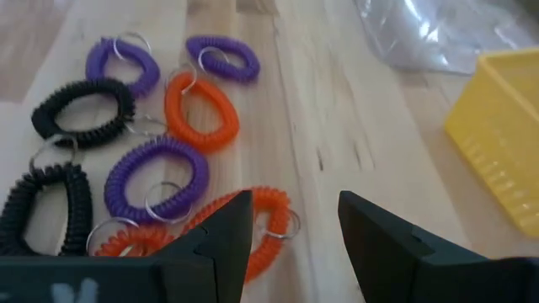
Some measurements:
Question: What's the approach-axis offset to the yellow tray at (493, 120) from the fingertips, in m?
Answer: 0.064 meters

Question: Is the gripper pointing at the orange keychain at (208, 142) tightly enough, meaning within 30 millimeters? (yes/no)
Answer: no

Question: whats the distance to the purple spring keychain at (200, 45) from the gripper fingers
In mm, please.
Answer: 152 millimeters

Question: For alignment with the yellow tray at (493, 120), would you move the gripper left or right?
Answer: right

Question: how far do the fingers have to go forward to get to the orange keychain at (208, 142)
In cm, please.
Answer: 5.9 centimeters

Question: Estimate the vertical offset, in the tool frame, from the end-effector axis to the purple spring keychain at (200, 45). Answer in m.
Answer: 0.060 meters up

